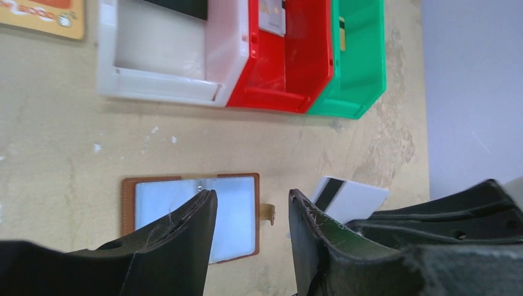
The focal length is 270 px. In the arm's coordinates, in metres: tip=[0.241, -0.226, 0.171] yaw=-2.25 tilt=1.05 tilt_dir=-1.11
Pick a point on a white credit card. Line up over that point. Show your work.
White credit card: pixel (271, 20)
Going straight down, the gripper lands at: (166, 183)
Gap right in the picture ≈ 0.126 m
Gap up in the picture ≈ 0.215 m
Picture right, in the arm's axes = (cos(yaw), sin(yaw)) = (cos(-2.25), sin(-2.25)) = (-0.628, -0.778)
Picture up, in the arm's axes = (-sin(yaw), cos(yaw)) = (0.778, -0.628)
Move = gap right × picture right + gap up × picture up = 0.126 × (-0.628, -0.778) + 0.215 × (0.778, -0.628) = (0.088, -0.233) m
Goal = tip + move = (0.241, -0.226) + (0.088, -0.233) = (0.329, -0.459) m
Distance to move = √(0.088² + (-0.233)²) = 0.249 m
Lined up to begin with (within 0.02 m)? 0.249 ≥ 0.02, so no
